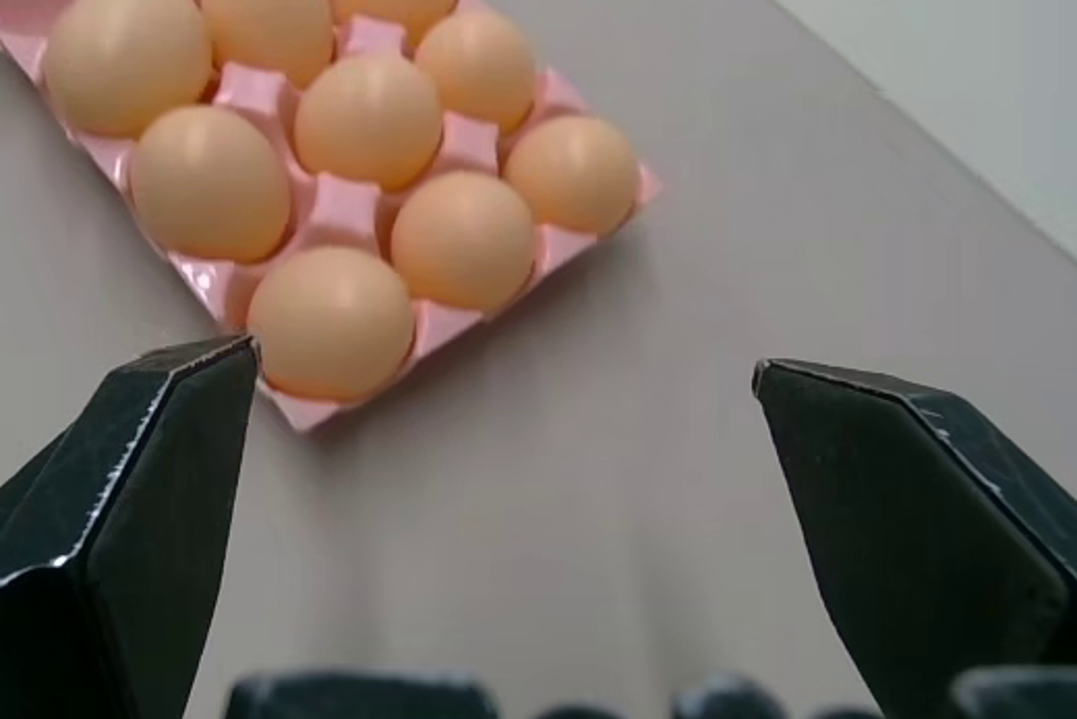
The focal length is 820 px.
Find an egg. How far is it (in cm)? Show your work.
Pixel: (332, 311)
Opposite edges: (247, 324), (413, 324)
Apparent span = 413 - 247 = 166 px
True span ≈ 4.2 cm
Depth = focal length × true span / apparent span = 820 × 4.2 / 166 = 20.7 cm
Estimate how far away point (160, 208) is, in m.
0.21
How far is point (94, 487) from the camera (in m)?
0.06
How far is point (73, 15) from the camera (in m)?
0.22
